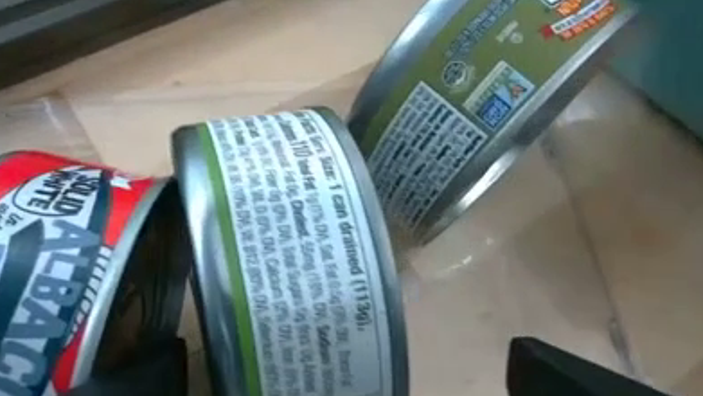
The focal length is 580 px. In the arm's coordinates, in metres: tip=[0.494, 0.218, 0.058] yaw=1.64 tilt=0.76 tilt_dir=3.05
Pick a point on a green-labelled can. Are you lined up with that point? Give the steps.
Green-labelled can: at (293, 288)
Spot straight below the gripper: (352, 359)
Offset right in the image: about -0.014 m
Offset up in the image: about 0.005 m
Image right, in the arm's axes = (cos(yaw), sin(yaw)) = (cos(1.64), sin(1.64)) = (-0.069, 0.998)
Image up, in the arm's axes = (-sin(yaw), cos(yaw)) = (-0.998, -0.069)
Move = offset right * image right + offset up * image up = -0.014 * (-0.069, 0.998) + 0.005 * (-0.998, -0.069) = (-0.004, -0.014) m
New position = tip + move = (0.494, 0.218) + (-0.004, -0.014) = (0.490, 0.204) m
Length of the move = sqrt((-0.004)^2 + (-0.014)^2) = 0.015 m
Lined up (within 0.02 m)? 0.015 < 0.02, so yes
